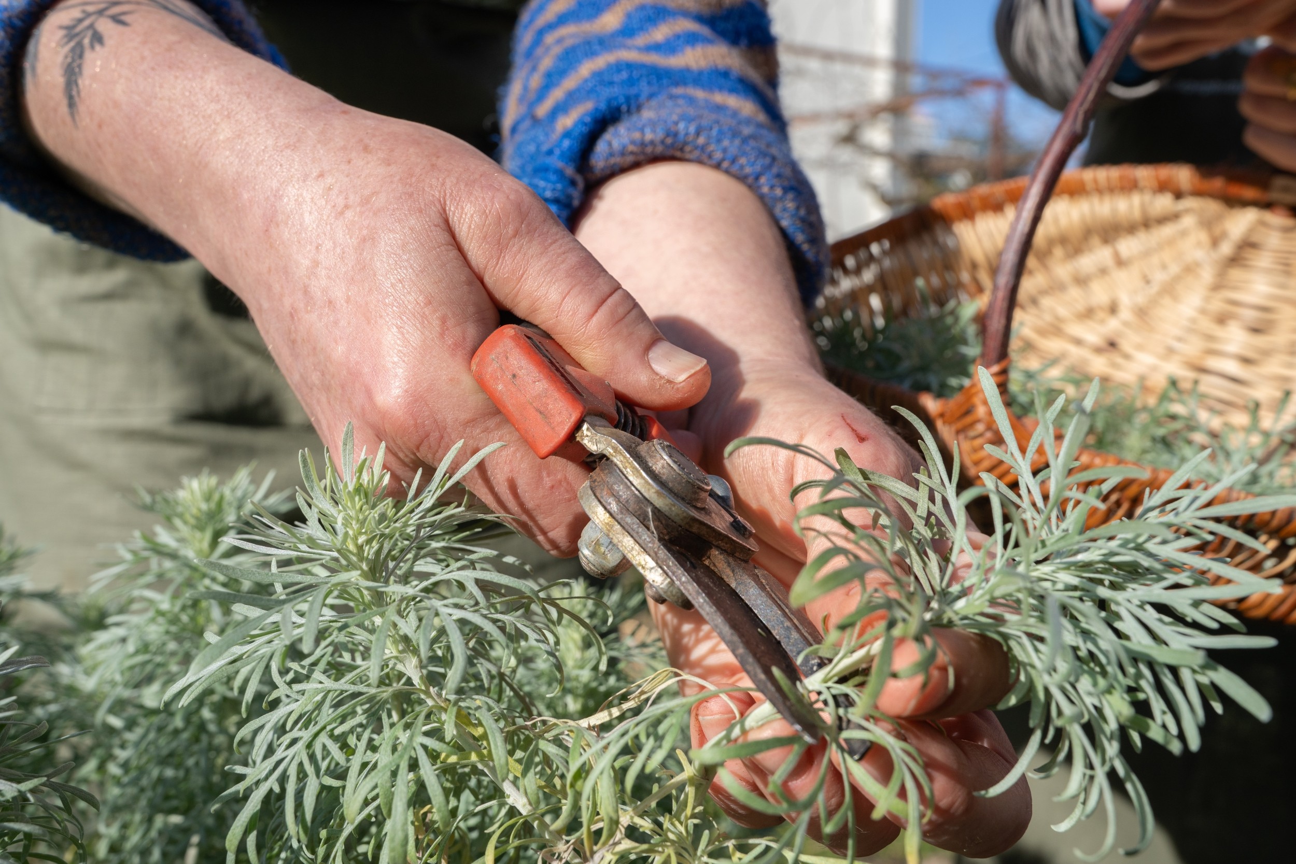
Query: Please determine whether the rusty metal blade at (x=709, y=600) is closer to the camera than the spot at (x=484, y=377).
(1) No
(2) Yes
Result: 2
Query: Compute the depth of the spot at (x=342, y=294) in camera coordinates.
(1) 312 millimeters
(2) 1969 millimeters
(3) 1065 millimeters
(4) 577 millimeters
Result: 1
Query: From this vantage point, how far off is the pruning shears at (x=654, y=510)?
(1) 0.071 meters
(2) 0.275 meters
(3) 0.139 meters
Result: 2
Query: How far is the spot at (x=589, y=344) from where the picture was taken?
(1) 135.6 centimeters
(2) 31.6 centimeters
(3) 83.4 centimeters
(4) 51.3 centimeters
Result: 2
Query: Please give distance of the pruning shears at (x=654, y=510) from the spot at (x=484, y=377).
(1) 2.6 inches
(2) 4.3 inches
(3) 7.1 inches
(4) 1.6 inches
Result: 1
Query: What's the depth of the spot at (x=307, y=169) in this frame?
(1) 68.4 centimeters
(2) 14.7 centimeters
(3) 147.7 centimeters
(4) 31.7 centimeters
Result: 4
